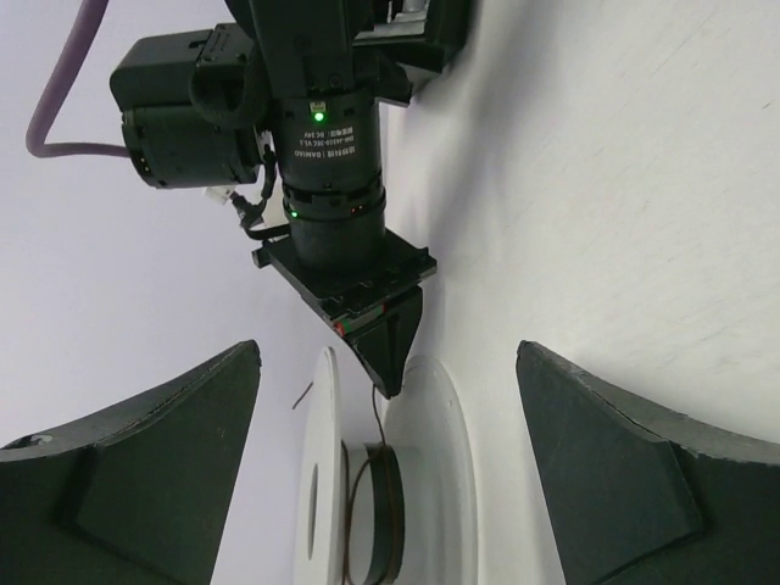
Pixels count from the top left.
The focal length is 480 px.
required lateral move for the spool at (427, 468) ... Right.
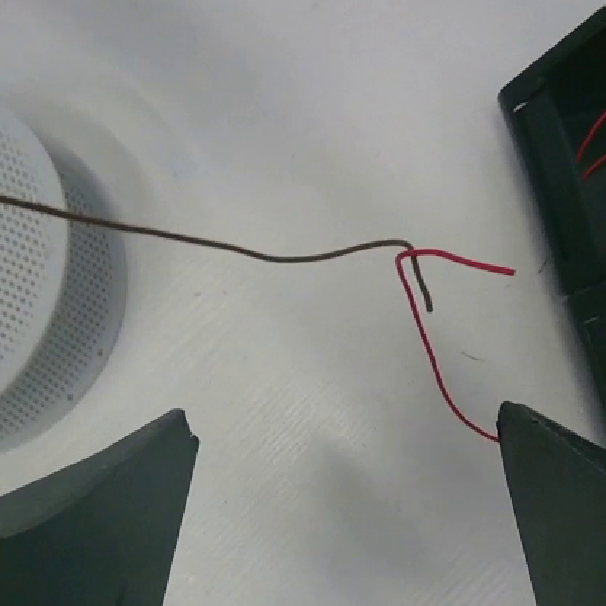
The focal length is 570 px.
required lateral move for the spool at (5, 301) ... Left.
